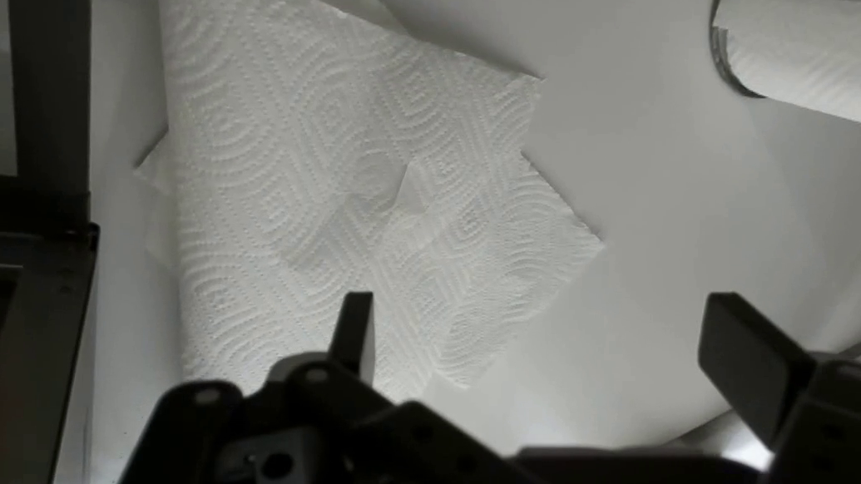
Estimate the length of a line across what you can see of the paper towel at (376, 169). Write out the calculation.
True span: about 21.5 cm
Opposite edges: (171, 178), (529, 163)
Span in the image = sqrt((529 - 171)^2 + (178 - 163)^2) = 358 px
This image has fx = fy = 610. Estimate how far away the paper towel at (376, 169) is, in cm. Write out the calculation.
Distance = focal length * true span / span in the image = 610 * 21.5 / 358 = 36.6 cm
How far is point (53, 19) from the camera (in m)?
0.241
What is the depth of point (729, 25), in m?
0.385
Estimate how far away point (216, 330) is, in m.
0.374
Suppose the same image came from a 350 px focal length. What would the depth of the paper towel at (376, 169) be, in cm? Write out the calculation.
Distance = focal length * true span / span in the image = 350 * 21.5 / 358 = 21.0 cm
